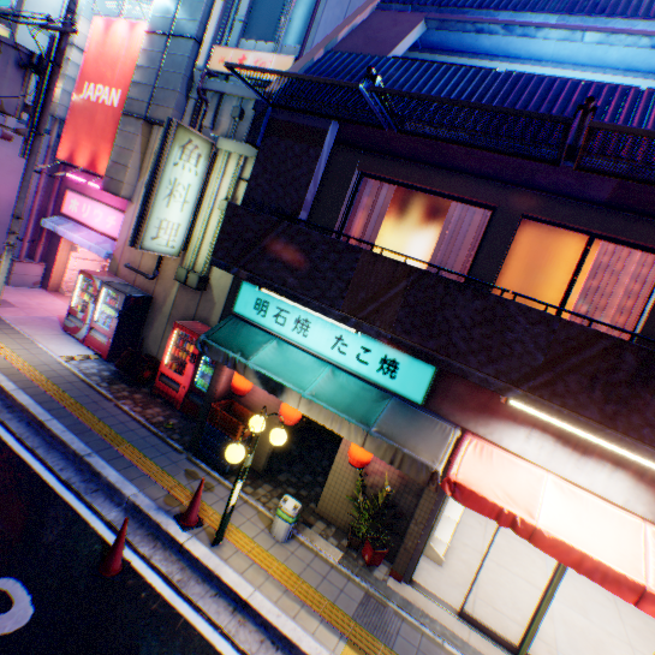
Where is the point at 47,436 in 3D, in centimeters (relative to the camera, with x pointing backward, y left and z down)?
(-810, 556, 215)

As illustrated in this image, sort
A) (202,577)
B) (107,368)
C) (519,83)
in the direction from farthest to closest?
(107,368), (202,577), (519,83)

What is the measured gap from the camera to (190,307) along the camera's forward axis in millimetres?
11462

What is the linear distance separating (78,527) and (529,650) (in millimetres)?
7761

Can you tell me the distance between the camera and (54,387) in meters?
9.44

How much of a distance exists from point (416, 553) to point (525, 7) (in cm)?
1035

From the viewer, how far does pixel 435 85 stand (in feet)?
19.8

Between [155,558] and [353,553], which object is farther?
[353,553]

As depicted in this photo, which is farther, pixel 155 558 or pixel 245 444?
pixel 245 444

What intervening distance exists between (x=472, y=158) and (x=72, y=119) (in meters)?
14.4

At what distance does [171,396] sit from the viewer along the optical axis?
413 inches

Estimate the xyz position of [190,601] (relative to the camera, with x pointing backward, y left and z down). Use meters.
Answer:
(-5.86, 1.95, 3.93)

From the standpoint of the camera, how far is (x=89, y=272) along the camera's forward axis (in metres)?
12.2

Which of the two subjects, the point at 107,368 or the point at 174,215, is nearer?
the point at 174,215

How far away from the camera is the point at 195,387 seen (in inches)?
398

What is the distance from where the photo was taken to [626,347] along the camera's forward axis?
14.5ft

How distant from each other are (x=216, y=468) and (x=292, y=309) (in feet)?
12.9

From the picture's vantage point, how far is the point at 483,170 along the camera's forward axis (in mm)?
6002

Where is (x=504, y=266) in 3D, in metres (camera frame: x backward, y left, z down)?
(-6.61, -3.14, -1.10)

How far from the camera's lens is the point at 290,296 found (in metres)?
6.53

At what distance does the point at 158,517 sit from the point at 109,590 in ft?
4.14

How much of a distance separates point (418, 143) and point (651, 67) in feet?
16.3

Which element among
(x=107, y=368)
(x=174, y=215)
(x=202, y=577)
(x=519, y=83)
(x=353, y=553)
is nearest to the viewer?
(x=519, y=83)
